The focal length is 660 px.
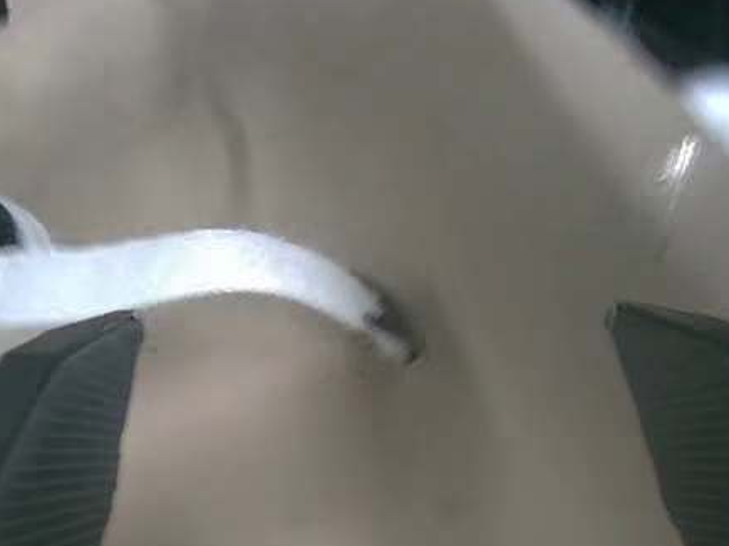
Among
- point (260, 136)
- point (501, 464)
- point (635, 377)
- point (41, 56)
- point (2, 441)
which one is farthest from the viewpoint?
point (41, 56)

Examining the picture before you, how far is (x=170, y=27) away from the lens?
0.228 m

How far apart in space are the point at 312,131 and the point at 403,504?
105 millimetres

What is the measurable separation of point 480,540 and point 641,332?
0.151 feet

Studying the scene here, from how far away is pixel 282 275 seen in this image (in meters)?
0.131

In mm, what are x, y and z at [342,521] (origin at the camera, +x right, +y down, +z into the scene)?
(-4, 46, 120)

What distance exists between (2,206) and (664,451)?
0.154m

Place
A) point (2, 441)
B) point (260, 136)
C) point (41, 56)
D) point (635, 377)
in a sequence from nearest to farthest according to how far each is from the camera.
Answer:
point (2, 441), point (635, 377), point (260, 136), point (41, 56)

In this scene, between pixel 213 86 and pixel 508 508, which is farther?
pixel 213 86

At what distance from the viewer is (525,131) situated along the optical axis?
167 mm

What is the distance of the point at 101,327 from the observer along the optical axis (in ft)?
0.282

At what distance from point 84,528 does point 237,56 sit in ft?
0.556

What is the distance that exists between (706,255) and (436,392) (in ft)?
0.200

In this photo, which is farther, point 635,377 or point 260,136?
point 260,136

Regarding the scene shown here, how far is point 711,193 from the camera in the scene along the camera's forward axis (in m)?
0.146

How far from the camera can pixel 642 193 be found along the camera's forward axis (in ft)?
0.491

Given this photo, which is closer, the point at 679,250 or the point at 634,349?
the point at 634,349

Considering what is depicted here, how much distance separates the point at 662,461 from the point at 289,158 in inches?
4.79

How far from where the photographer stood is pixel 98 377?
0.080 m

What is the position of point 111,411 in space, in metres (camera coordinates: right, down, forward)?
(-0.034, 0.018, 0.085)

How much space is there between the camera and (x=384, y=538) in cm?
11.7

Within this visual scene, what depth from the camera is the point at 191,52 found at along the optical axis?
21.7 centimetres

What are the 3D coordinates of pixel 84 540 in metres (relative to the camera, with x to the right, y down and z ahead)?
(-0.032, 0.031, 0.072)
